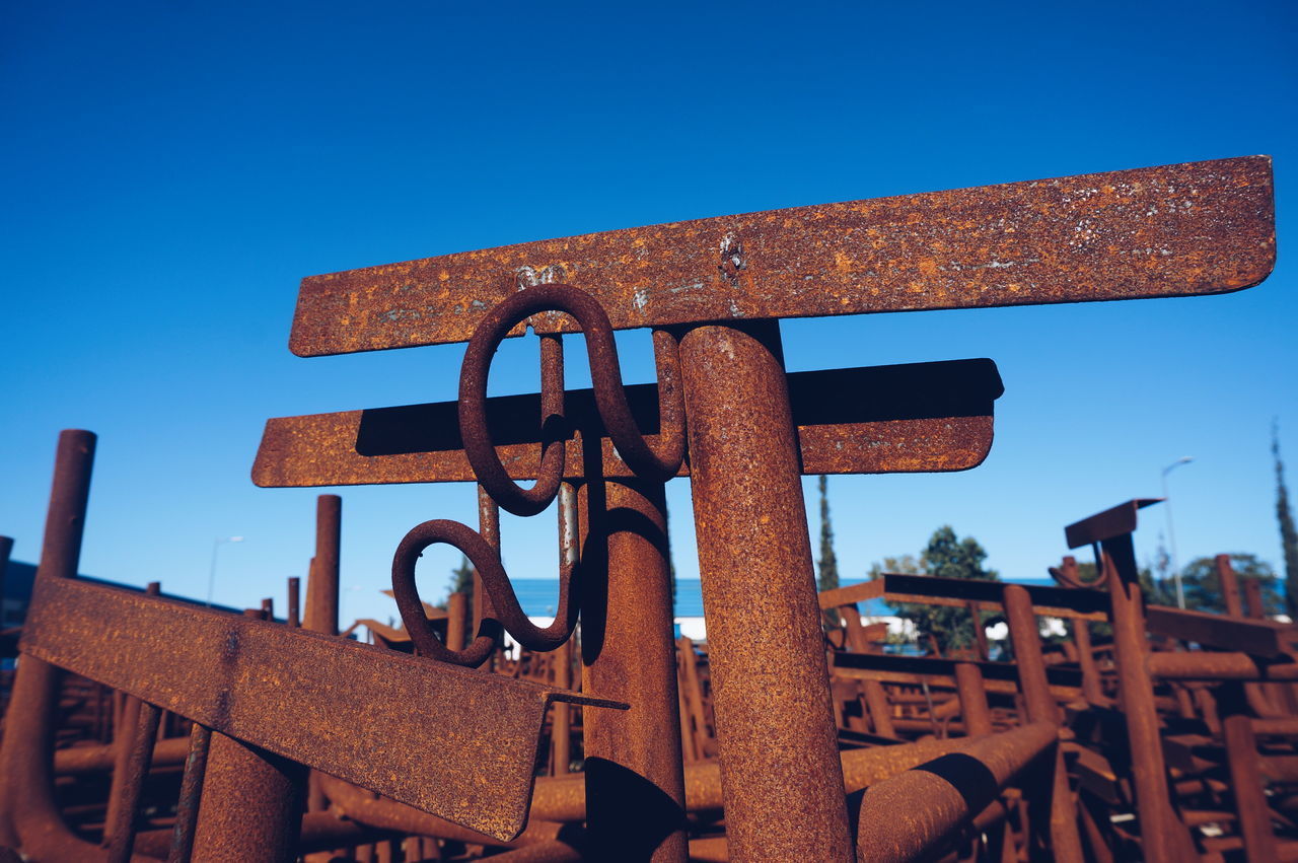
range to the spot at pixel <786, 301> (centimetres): 54.3
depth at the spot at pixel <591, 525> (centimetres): 60.2
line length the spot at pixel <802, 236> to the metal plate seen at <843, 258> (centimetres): 3.1
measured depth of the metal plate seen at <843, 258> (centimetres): 54.2
